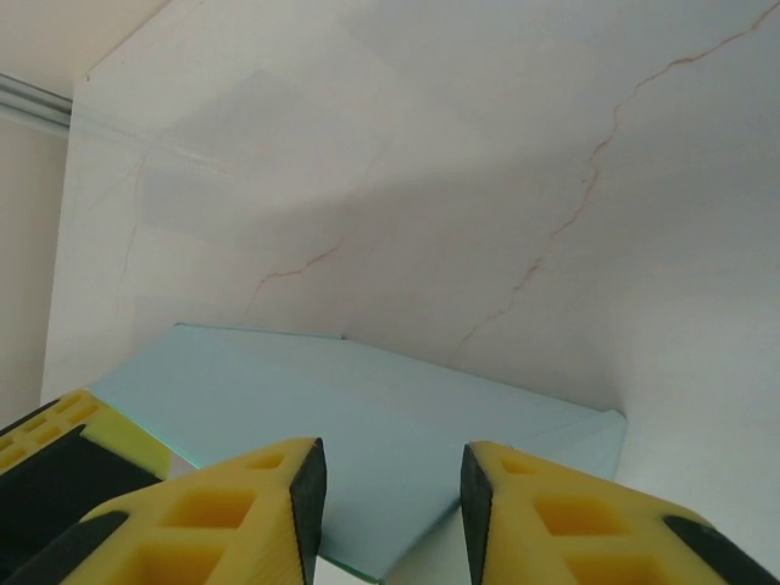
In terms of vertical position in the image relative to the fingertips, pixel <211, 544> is further down.
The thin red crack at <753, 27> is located 8 inches from the end effector's fingertips.
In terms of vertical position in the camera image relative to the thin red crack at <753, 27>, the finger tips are further down.
